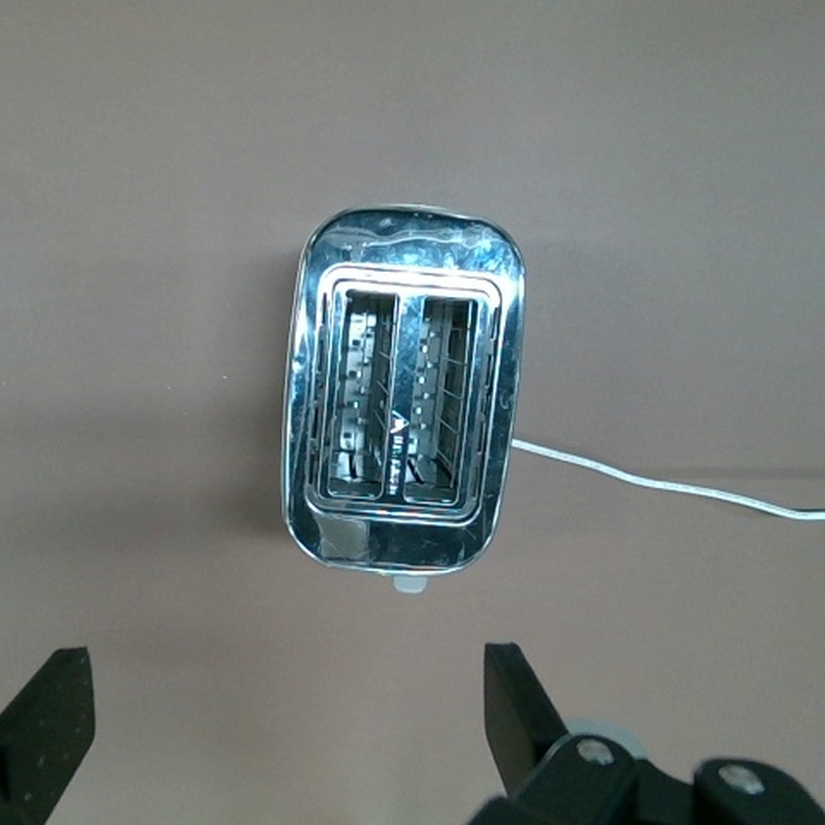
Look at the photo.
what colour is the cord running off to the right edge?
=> The cord is white.
The thing at pixel (x=406, y=413) width? A rough figure will do.
=> 156 millimeters.
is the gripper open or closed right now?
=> The gripper is open.
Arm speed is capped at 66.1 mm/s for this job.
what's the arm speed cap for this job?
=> 66.1 mm/s
I'd like the real length of the thing at pixel (x=406, y=413), please. A rough figure will do.
=> 246 millimeters.
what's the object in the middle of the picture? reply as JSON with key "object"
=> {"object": "toaster"}
